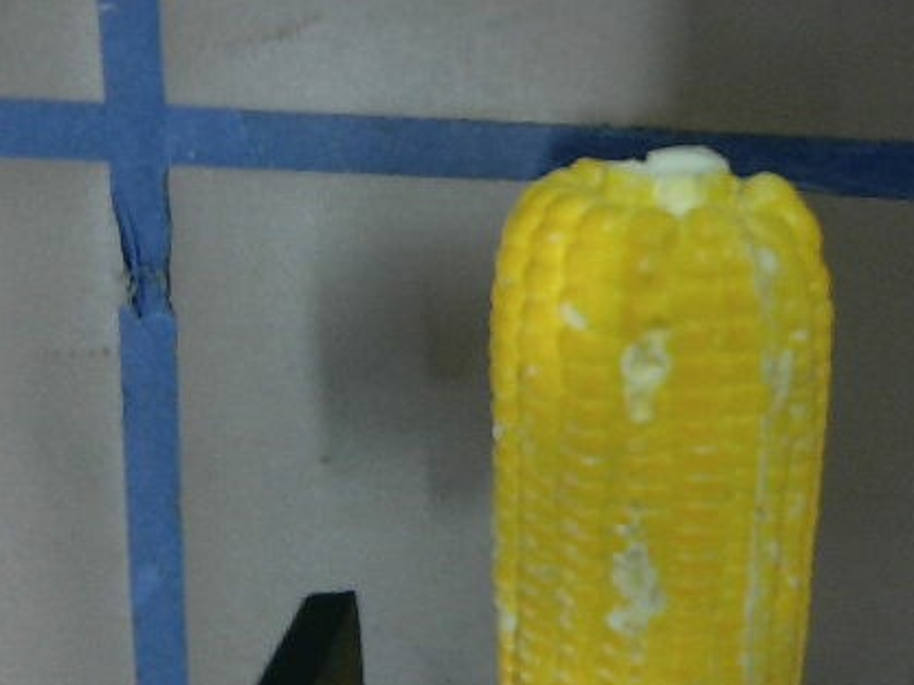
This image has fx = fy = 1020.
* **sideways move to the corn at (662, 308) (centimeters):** 0.2 to the left
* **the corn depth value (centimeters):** 13.2
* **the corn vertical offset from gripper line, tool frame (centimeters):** 5.2 up
